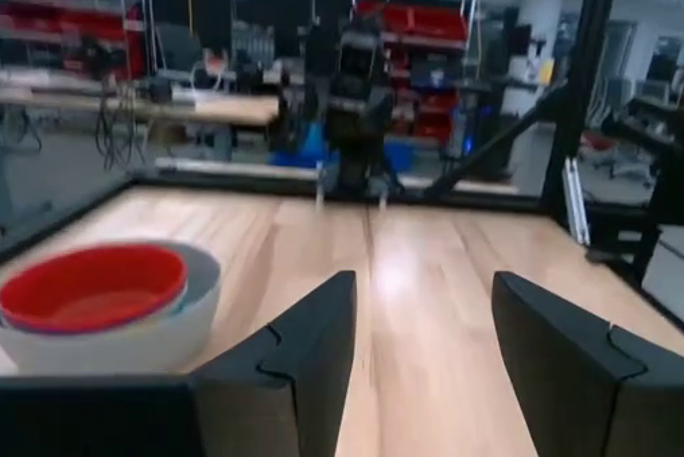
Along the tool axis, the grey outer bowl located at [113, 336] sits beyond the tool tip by 14 centimetres.
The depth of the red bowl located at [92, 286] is 37 centimetres.
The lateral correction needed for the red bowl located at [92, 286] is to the left.
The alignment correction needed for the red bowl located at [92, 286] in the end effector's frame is 26 centimetres to the left and 12 centimetres down.
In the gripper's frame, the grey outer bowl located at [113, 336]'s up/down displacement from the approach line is 11 centimetres down.
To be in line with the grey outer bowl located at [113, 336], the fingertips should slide 19 centimetres to the left.
